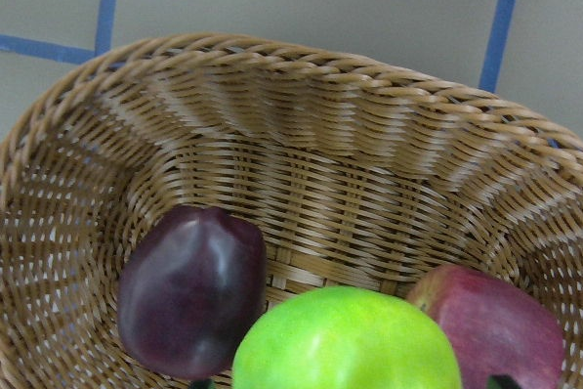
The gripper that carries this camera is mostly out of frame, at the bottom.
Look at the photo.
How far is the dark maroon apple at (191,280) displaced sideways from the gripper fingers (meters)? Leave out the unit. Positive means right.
-0.072
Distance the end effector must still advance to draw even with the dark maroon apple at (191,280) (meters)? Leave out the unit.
0.064
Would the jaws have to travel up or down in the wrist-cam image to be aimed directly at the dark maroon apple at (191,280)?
up
